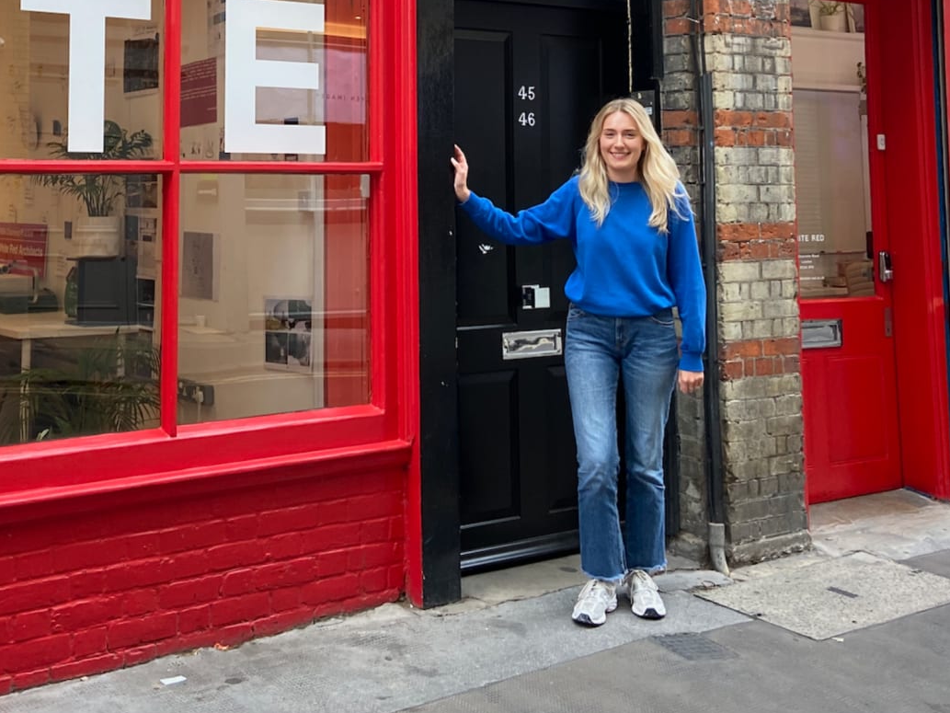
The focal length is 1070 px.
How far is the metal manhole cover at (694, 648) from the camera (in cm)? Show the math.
Opposite edges: (654, 638), (734, 656)
Actual size ≈ 30.7 cm
Size in pixels = √((734 - 654)² + (656 - 638)²) = 82 px
Depth = focal length · actual size / size in pixels = 1070 · 30.7 / 82 = 400.6 cm
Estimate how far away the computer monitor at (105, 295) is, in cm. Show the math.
Opposite edges: (105, 257), (105, 325)
Actual size ≈ 24.9 cm
Size in pixels = 325 - 257 = 68 px
Depth = focal length · actual size / size in pixels = 1070 · 24.9 / 68 = 391.8 cm
